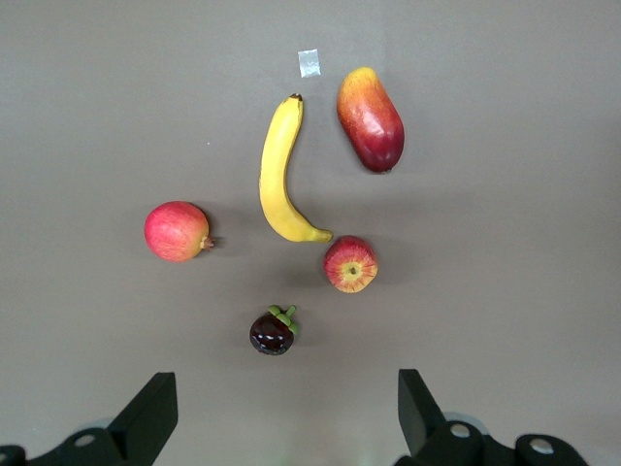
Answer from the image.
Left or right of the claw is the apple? I'm going with right.
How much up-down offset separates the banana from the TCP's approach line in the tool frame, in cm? About 11.6 centimetres up.
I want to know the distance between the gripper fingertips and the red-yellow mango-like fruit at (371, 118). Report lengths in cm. My estimate: 33.0 centimetres.
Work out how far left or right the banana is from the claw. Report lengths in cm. It comes to 3.6 centimetres to the left.
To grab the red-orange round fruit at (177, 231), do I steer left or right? Left, as far as I can tell.
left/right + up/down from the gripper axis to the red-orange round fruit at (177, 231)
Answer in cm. The gripper should go 15.5 centimetres to the left and 4.3 centimetres up.
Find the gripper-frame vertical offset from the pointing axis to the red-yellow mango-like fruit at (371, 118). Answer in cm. It's 17.1 centimetres up.
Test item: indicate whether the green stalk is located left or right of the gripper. Left, I think.
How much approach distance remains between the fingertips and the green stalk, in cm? Roughly 35.1 centimetres ahead of the tips.
